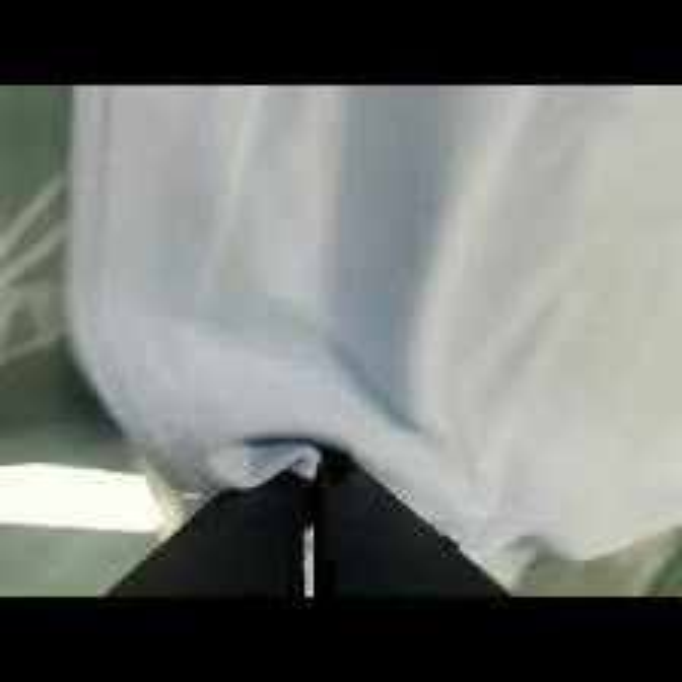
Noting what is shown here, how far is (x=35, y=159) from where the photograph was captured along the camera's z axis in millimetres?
114
